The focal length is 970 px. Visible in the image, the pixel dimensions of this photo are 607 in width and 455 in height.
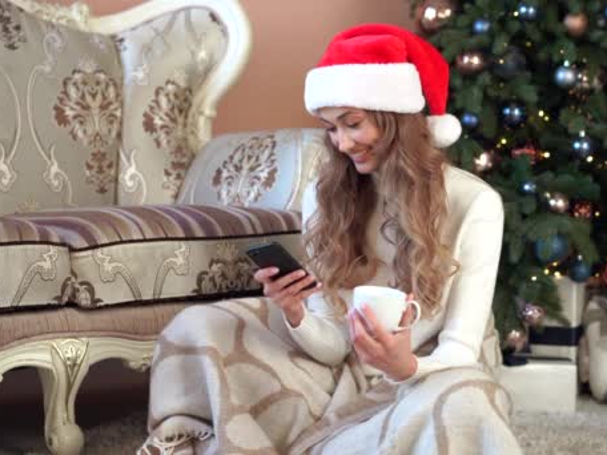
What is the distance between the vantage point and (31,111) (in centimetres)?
233

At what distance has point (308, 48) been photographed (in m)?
3.18

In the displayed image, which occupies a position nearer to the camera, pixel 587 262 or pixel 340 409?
pixel 340 409

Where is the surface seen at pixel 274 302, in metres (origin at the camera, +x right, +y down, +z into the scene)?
(-0.04, 0.12, 1.49)

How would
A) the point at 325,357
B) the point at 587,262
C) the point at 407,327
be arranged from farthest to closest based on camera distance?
the point at 587,262
the point at 325,357
the point at 407,327

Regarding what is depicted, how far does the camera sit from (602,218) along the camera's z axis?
2.53 m

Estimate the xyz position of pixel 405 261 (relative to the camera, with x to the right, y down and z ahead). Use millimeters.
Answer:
(154, 51, 1461)

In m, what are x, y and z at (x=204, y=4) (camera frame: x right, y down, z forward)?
(-0.26, -0.59, 2.58)

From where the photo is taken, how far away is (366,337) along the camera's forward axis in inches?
46.0

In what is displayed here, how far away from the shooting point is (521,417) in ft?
7.14

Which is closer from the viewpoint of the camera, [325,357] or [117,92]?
[325,357]

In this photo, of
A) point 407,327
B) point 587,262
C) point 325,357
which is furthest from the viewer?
point 587,262

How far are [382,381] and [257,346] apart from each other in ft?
0.76

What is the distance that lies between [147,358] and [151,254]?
0.68 feet

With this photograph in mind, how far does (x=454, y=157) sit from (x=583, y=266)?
41cm

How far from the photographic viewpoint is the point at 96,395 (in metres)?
2.45

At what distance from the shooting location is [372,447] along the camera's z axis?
3.98 ft

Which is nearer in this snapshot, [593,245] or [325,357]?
[325,357]

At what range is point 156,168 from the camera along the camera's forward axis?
2443 millimetres

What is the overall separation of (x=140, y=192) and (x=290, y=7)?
3.38ft

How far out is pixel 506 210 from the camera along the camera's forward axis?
7.50 ft

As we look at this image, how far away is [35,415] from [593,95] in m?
1.56

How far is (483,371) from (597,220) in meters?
1.41
